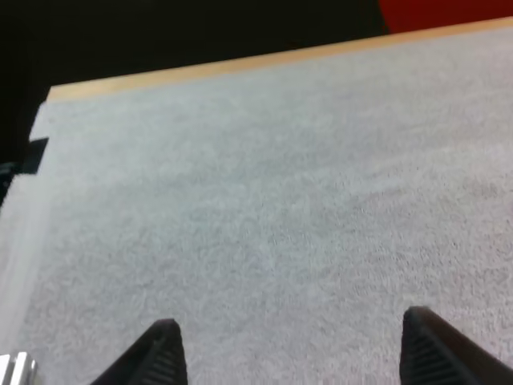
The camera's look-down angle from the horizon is 41°.
